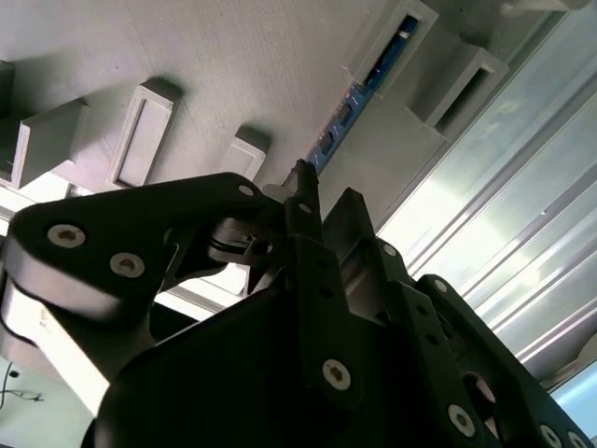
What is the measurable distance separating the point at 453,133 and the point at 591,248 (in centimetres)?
13.7

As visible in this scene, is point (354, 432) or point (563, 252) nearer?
point (354, 432)

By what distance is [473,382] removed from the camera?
0.097 metres

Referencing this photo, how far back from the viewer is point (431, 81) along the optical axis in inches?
6.55

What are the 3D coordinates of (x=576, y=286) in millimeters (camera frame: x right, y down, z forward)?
(178, 41, 233)

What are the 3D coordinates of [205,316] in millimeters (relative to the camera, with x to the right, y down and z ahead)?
(-64, 67, 256)

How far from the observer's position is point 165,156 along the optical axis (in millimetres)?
190

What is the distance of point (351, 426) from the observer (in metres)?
0.065

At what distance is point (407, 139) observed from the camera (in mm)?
183

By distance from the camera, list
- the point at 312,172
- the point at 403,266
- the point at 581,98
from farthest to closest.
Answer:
the point at 581,98, the point at 312,172, the point at 403,266

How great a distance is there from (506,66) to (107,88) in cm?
17.3

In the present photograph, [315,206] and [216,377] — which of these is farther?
[315,206]

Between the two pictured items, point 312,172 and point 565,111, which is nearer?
point 312,172

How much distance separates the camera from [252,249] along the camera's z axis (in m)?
0.119

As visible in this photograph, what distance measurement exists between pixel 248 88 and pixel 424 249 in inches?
5.40

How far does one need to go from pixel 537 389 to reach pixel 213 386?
0.272ft

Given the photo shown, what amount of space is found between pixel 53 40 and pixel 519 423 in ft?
0.716

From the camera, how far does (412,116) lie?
0.177 m

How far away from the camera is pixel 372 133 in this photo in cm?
18.2

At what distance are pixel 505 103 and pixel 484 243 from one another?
0.082 metres

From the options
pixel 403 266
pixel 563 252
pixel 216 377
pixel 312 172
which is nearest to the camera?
pixel 216 377

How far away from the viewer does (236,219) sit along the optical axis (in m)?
0.111

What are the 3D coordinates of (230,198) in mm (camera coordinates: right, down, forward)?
(-19, -7, 108)
